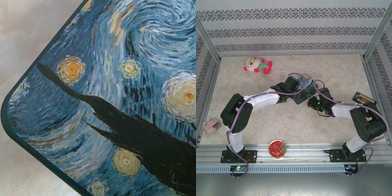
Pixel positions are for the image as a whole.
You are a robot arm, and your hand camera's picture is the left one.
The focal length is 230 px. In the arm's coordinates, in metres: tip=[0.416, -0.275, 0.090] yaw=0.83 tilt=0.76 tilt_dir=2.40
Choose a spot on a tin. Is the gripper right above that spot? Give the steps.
Tin: pixel (154, 65)
Where the gripper would land: (89, 155)
Offset right in the picture ≈ 0.029 m
Offset up in the picture ≈ 0.039 m
Picture right, in the arm's axes = (cos(yaw), sin(yaw)) = (cos(0.83), sin(0.83)) = (0.675, 0.738)
Picture up, in the arm's axes = (-sin(yaw), cos(yaw)) = (-0.738, 0.675)
Move = offset right × picture right + offset up × picture up = 0.029 × (0.675, 0.738) + 0.039 × (-0.738, 0.675) = (-0.009, 0.048) m
Goal = tip + move = (0.416, -0.275) + (-0.009, 0.048) = (0.407, -0.227) m
Length of the move = √((-0.009)² + 0.048²) = 0.049 m
Lined up (within 0.02 m)? 0.049 ≥ 0.02, so no
